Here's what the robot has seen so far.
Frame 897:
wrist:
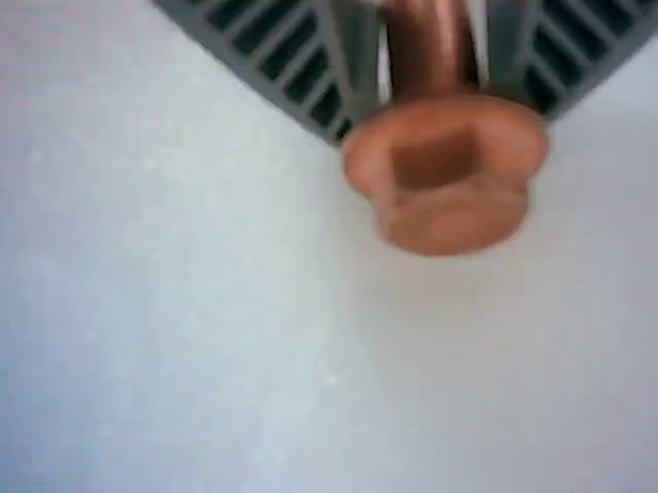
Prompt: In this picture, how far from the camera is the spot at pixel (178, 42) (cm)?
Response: 11.4 cm.

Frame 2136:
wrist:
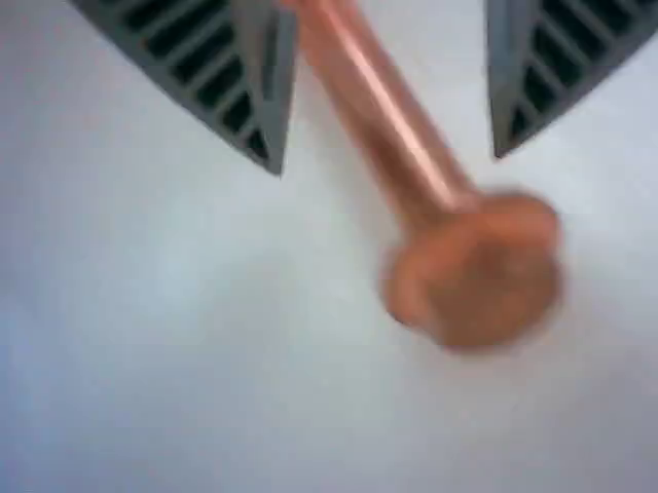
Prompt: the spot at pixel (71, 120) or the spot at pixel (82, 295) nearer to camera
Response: The spot at pixel (71, 120).

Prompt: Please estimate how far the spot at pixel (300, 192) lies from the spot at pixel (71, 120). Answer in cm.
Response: 6.7 cm.

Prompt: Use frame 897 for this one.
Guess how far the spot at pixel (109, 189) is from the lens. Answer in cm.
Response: 12.7 cm.

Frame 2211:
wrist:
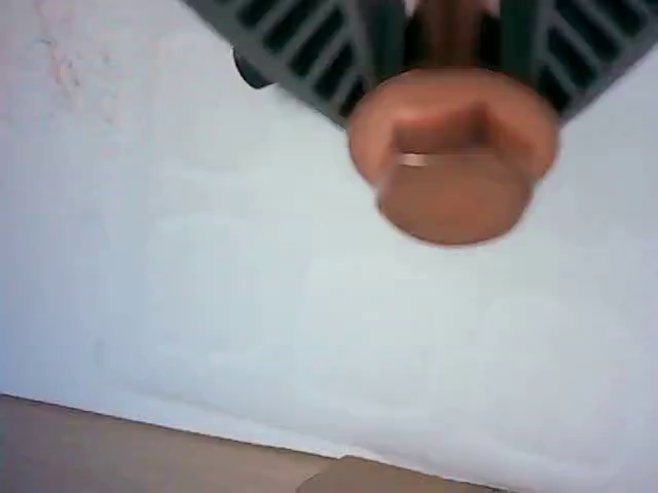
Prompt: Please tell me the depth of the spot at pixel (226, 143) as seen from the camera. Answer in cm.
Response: 30.2 cm.

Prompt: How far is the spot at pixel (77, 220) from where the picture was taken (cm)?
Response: 28.2 cm.

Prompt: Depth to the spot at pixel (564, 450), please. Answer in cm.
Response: 32.2 cm.

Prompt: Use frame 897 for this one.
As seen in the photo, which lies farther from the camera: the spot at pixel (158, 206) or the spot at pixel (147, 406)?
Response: The spot at pixel (147, 406).

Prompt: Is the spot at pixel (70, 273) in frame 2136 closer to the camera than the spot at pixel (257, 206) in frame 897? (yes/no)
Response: No.

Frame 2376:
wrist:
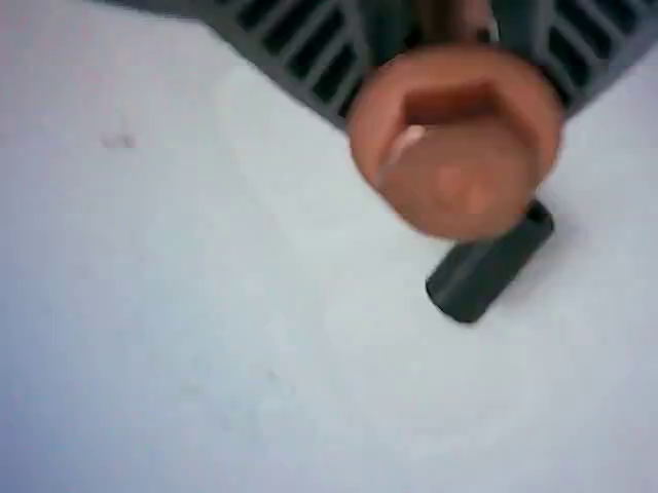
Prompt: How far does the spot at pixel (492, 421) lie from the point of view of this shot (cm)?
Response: 22.4 cm.

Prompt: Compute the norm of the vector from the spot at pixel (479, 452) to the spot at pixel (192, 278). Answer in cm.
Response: 16.2 cm.

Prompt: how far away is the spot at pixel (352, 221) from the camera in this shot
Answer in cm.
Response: 24.9 cm.

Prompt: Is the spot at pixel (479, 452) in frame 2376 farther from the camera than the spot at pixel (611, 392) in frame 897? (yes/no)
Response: Yes.

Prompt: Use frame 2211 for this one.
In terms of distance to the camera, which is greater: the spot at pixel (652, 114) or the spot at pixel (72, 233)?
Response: The spot at pixel (652, 114).

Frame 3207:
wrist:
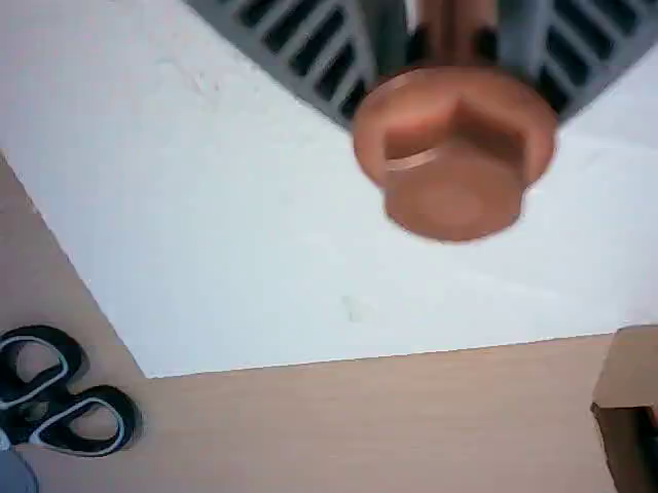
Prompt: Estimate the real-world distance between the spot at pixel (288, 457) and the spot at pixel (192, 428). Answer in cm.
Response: 5.3 cm.

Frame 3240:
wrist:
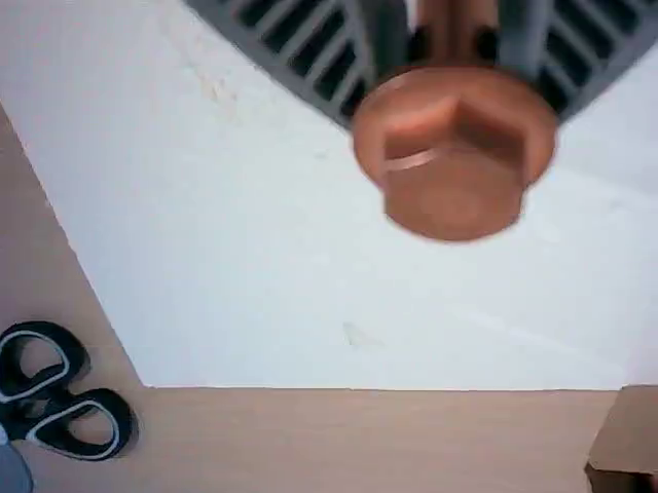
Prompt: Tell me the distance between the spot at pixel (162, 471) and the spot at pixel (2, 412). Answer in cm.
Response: 7.7 cm.

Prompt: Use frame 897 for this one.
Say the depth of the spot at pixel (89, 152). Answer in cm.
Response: 12.4 cm.

